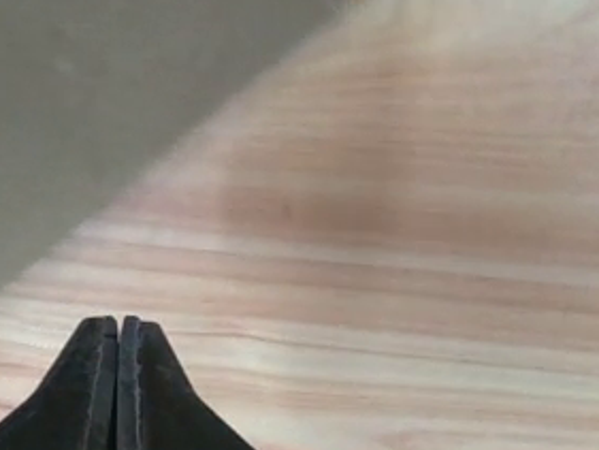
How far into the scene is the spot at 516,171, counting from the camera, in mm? 173 millimeters
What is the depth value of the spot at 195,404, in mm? 105 millimeters
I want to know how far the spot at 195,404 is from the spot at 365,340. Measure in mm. 88 millimeters
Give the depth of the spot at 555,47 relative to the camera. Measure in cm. 16.5 centimeters
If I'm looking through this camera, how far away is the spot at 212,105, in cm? 16.4 centimeters
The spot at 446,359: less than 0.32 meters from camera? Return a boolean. true
